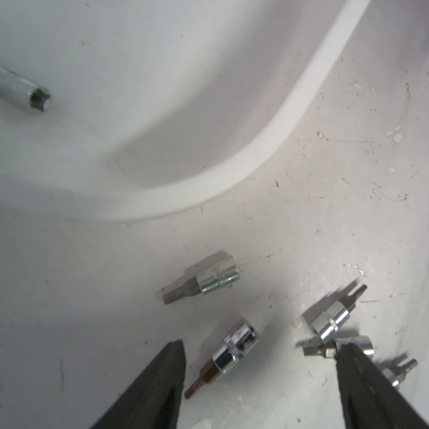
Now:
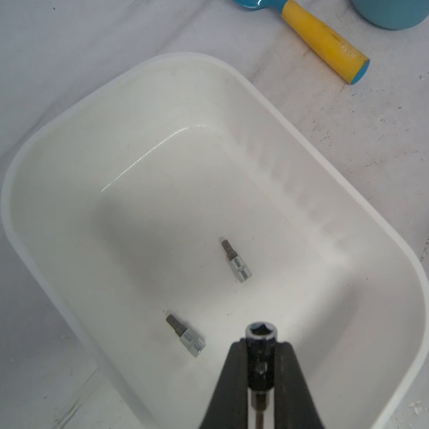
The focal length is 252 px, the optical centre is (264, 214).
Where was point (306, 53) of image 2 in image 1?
out of view
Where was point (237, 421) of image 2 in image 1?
on the gripper
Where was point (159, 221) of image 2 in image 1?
out of view
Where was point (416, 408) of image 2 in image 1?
[397, 136]
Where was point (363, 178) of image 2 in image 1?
out of view
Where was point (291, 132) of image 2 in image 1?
out of view
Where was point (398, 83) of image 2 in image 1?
out of view
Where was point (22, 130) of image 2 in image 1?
out of view
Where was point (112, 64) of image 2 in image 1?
out of view
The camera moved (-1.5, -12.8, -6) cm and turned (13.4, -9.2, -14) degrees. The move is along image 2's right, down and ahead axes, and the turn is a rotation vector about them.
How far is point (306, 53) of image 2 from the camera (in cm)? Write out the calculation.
In image 1: out of view, so can't triangulate
Estimated depth ~ 26.7 cm
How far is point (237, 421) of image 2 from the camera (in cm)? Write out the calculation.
In image 1: it moves with the camera, so can't triangulate
Estimated depth ~ 6.2 cm
